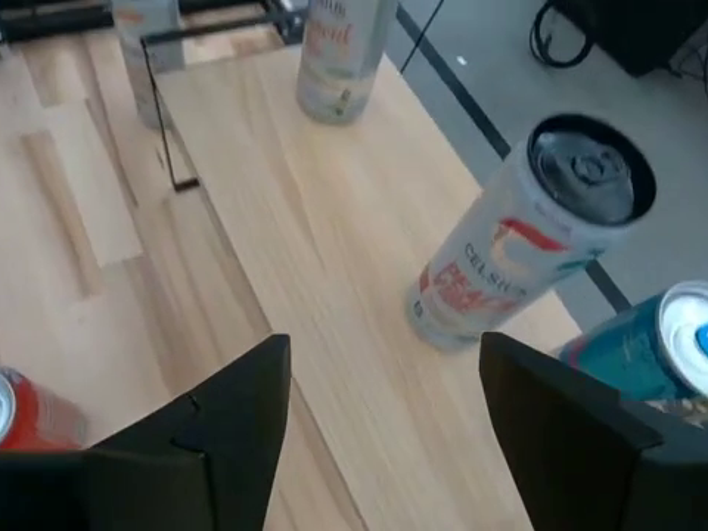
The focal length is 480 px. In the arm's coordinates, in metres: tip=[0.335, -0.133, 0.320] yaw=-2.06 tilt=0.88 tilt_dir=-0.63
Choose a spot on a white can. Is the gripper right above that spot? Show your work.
White can: at (525, 235)
Where the gripper would land: (291, 484)
Offset right in the picture: about 0.073 m
Offset up in the picture: about 0.072 m
Picture right, in the arm's axes = (cos(yaw), sin(yaw)) = (cos(-2.06), sin(-2.06)) = (-0.470, -0.883)
Picture up, in the arm's axes = (-sin(yaw), cos(yaw)) = (0.883, -0.470)
Move = offset right * picture right + offset up * picture up = 0.073 * (-0.470, -0.883) + 0.072 * (0.883, -0.470) = (0.029, -0.098) m
New position = tip + move = (0.335, -0.133) + (0.029, -0.098) = (0.364, -0.231) m
Length of the move = sqrt(0.029^2 + (-0.098)^2) = 0.102 m
Lined up (within 0.02 m)? 0.102 >= 0.02, so no
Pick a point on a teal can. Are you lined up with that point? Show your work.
Teal can: at (682, 354)
Where the gripper would land: (291, 484)
Offset right in the picture: about 0.131 m
Offset up in the picture: about 0.024 m
Picture right, in the arm's axes = (cos(yaw), sin(yaw)) = (cos(-2.06), sin(-2.06)) = (-0.470, -0.883)
Picture up, in the arm's axes = (-sin(yaw), cos(yaw)) = (0.883, -0.470)
Move = offset right * picture right + offset up * picture up = 0.131 * (-0.470, -0.883) + 0.024 * (0.883, -0.470) = (-0.040, -0.127) m
New position = tip + move = (0.335, -0.133) + (-0.040, -0.127) = (0.295, -0.260) m
Length of the move = sqrt((-0.040)^2 + (-0.127)^2) = 0.133 m
Lined up (within 0.02 m)? 0.133 >= 0.02, so no
